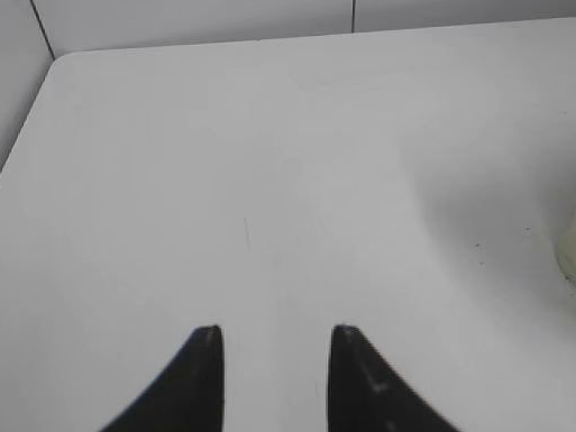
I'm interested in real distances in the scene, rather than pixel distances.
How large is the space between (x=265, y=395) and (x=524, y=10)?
637 millimetres

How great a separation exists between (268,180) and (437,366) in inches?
8.72

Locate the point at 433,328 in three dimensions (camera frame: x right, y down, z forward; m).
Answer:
(0.103, 0.080, 0.399)

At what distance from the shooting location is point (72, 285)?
432 mm

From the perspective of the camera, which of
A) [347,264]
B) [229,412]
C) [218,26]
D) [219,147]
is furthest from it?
[218,26]

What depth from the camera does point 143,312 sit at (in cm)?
41.3

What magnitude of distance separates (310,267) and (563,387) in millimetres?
188

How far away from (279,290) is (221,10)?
0.411m

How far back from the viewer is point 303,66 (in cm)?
63.8

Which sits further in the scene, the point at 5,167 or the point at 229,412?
the point at 5,167

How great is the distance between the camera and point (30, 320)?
0.411 m

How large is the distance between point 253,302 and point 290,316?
31mm

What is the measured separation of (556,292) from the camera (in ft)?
1.373

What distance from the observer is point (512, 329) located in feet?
1.306

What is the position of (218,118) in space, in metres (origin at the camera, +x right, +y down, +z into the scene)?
(-0.073, -0.102, 0.576)

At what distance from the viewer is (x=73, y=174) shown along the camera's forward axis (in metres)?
0.523

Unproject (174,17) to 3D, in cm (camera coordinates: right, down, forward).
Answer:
(-14.0, -24.5, 67.9)

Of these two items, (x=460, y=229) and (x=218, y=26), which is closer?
(x=460, y=229)

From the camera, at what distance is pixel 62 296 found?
42.5cm

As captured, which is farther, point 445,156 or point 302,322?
point 445,156

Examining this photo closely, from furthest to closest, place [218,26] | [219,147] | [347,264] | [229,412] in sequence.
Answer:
[218,26] > [219,147] > [347,264] > [229,412]

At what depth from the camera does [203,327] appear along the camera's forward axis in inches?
15.89

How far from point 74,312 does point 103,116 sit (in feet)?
0.827
